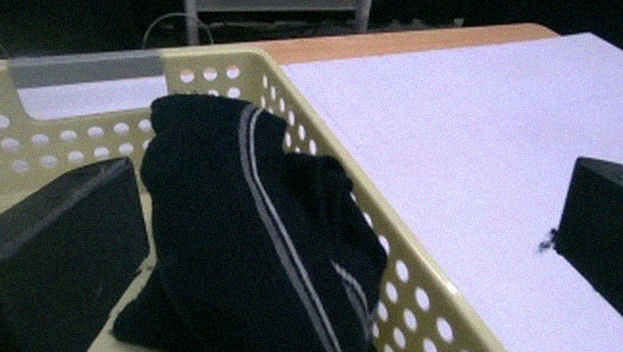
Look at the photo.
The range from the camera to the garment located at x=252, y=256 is 149 millimeters.
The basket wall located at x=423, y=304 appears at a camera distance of 169 millimeters.
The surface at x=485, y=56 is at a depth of 544 millimeters.
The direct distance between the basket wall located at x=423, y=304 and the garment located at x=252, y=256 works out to 75 millimeters.
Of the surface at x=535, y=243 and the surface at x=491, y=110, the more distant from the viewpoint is the surface at x=491, y=110.
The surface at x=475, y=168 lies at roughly 355 millimeters from the camera.
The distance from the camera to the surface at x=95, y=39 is 1592 millimeters.
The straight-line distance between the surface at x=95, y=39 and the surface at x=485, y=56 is 1503 millimeters.
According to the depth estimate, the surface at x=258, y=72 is 289 millimeters from the camera.
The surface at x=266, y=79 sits 284 millimeters from the camera.
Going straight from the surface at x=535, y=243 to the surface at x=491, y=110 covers 186 millimeters.
